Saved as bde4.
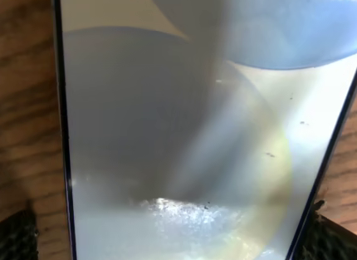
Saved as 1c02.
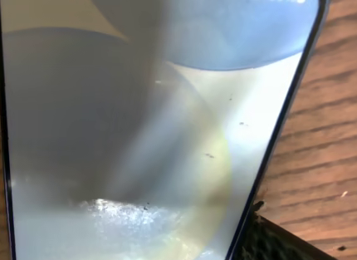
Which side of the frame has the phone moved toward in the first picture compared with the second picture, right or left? right
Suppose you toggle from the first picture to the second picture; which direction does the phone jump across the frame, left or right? left
